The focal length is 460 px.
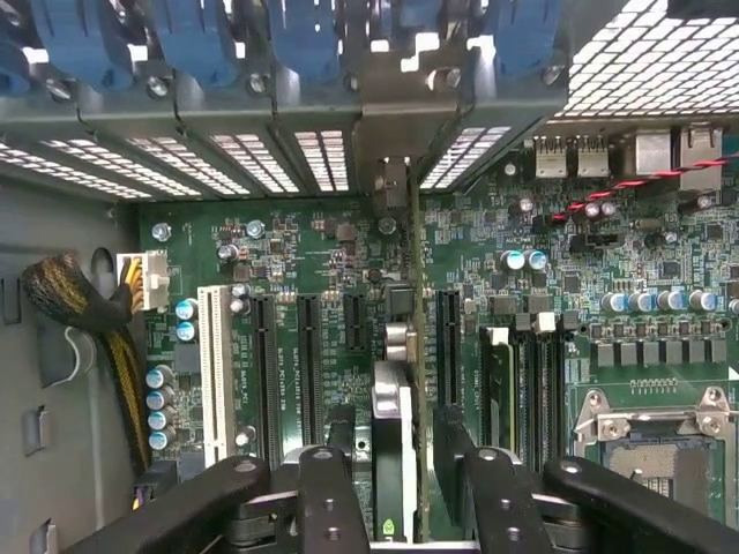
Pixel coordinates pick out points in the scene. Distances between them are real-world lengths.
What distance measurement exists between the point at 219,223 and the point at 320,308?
0.058 m

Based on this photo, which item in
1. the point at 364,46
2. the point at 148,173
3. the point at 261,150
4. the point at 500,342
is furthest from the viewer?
the point at 500,342

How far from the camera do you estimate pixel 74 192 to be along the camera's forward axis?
6.38 inches

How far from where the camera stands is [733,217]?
0.206m

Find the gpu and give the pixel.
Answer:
(395, 439)

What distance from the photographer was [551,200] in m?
0.202

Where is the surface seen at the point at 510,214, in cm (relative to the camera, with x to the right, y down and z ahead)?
(6.4, -3.1, 20.2)

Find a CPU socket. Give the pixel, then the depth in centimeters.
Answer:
(658,443), 20.4 centimeters

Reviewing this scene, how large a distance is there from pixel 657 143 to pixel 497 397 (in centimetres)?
12.0

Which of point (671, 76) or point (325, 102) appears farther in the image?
point (671, 76)

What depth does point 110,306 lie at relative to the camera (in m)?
0.146

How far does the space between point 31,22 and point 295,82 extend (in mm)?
50

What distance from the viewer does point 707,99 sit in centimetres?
15.3

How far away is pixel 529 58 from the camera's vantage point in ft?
0.284

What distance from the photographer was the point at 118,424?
19.1cm

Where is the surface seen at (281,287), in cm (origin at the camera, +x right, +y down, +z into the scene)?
(-3.9, 0.2, 20.2)

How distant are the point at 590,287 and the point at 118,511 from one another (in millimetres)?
225

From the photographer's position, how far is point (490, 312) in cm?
20.4

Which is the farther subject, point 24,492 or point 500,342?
point 500,342
